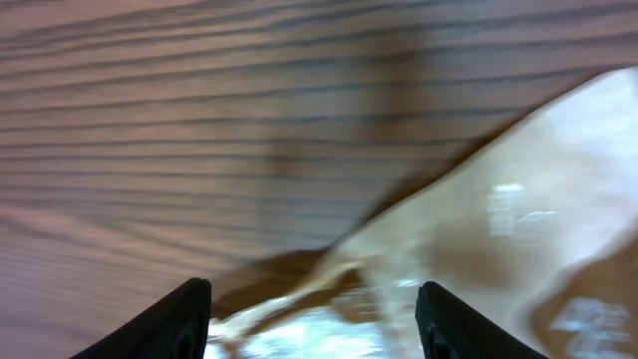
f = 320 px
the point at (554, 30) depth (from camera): 3.6 inches.
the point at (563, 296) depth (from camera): 4.6 inches.
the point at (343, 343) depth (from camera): 5.5 inches.
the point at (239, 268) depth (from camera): 5.6 inches.
